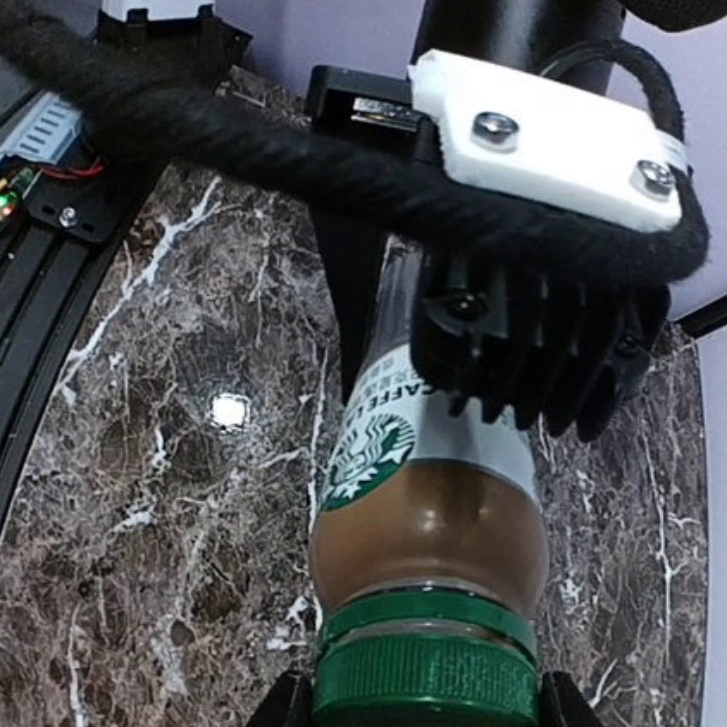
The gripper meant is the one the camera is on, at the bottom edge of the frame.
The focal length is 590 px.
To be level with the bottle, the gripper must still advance 1.7 cm.
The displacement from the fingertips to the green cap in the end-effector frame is 0.0 cm right, 1.5 cm up and 1.0 cm back.
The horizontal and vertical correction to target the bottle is 0.1 cm right and 2.4 cm up.
